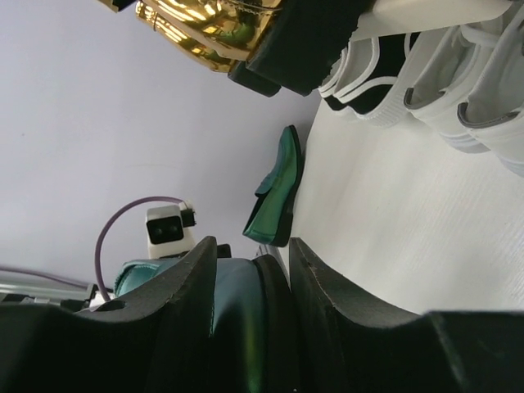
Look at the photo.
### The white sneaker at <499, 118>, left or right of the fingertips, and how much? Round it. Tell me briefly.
Close to 6in right.

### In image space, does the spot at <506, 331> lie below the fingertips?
Yes.

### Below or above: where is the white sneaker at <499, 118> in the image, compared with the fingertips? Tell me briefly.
The white sneaker at <499, 118> appears above the fingertips in the image.

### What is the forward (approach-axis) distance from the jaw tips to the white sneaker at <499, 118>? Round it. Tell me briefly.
3in more.

